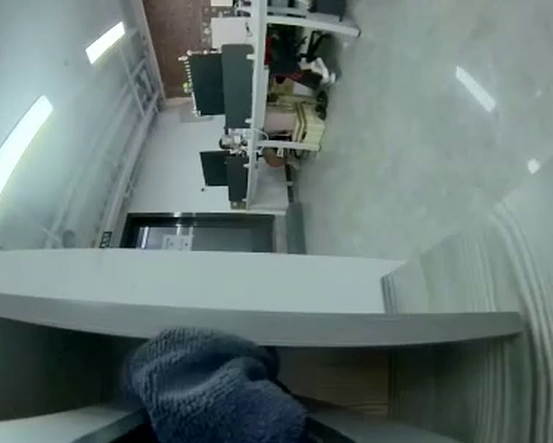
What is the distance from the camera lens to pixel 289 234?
9.472 feet

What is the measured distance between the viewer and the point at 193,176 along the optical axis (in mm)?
3533

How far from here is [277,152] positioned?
303.3cm

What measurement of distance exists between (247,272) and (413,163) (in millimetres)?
1183

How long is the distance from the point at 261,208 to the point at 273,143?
112.9 cm

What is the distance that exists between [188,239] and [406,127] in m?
2.85

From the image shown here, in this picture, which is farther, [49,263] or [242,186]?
[242,186]

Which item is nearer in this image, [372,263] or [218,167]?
[372,263]

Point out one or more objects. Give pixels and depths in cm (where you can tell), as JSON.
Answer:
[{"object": "cloth", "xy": [214, 412], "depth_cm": 5.3}, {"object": "shelf", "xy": [193, 300]}]

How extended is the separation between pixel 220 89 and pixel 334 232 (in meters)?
1.61

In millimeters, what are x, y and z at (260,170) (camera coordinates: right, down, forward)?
(-245, -818, 3651)

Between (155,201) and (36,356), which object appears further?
(155,201)

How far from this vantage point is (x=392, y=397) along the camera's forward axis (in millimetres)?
149

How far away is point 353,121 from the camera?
1746 millimetres

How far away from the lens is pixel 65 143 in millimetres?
1842

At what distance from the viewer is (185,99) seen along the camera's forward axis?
454.7 cm

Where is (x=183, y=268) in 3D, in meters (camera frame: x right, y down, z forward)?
(-0.088, 0.043, 0.197)

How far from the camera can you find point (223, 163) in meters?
2.66
